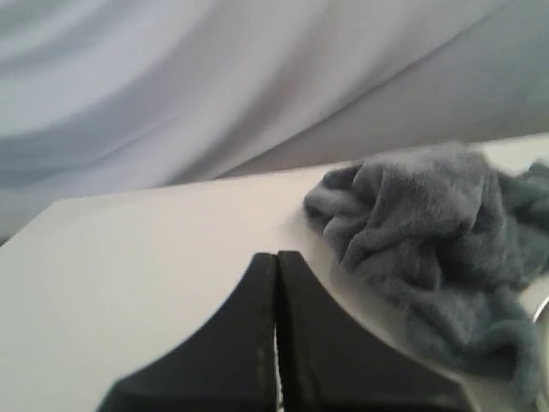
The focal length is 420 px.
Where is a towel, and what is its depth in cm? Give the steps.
Pixel: (443, 232)
Opposite edges: (340, 262), (537, 276)
Size in the image = √((537 - 340)² + (276 - 262)²) = 197 px
Actual size ≈ 17.9 cm
Depth = focal length × actual size / size in the image = 420 × 17.9 / 197 = 38.2 cm
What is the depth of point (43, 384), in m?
0.383
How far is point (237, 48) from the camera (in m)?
1.004
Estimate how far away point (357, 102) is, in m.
1.072
